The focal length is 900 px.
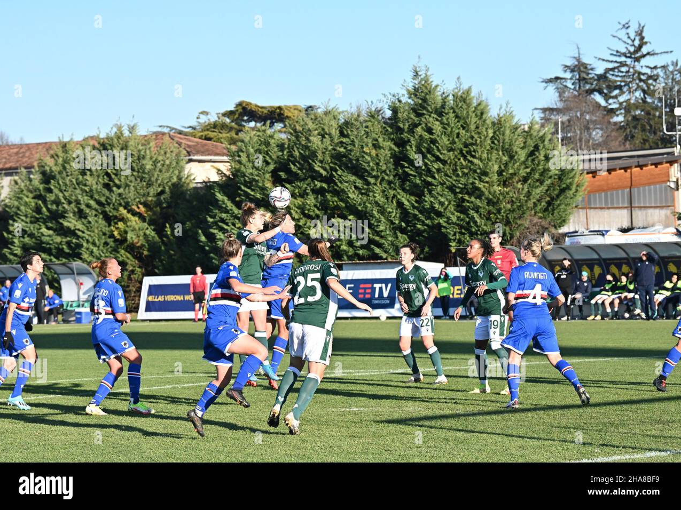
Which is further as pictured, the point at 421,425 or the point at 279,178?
the point at 279,178

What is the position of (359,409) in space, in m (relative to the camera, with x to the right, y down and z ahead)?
(0.22, 1.78, 10.33)

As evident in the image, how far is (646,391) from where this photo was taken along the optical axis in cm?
1144

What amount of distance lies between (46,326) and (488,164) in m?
20.1

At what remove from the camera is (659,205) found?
48557mm

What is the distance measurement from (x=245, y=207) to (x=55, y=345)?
14483mm

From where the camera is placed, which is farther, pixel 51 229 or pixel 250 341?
pixel 51 229

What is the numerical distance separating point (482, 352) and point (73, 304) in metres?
31.1

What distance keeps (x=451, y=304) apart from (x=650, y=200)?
20898mm

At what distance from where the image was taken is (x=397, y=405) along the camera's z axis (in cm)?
1072

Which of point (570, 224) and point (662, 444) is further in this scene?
point (570, 224)

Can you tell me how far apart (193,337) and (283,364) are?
10054 millimetres

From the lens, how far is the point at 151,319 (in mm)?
39113

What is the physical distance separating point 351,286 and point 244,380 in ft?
78.9

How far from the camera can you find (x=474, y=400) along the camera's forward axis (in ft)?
36.1

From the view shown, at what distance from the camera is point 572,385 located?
36.4 feet

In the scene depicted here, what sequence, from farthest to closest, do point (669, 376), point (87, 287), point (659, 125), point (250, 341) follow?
point (659, 125)
point (87, 287)
point (669, 376)
point (250, 341)

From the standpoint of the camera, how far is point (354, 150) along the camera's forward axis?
43095 millimetres

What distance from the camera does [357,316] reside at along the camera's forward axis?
35.2m

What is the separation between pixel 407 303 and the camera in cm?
1319

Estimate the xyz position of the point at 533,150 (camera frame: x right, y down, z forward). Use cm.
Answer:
(897, -488, 4186)

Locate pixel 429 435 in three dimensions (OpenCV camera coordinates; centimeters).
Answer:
(84, 170, 847)
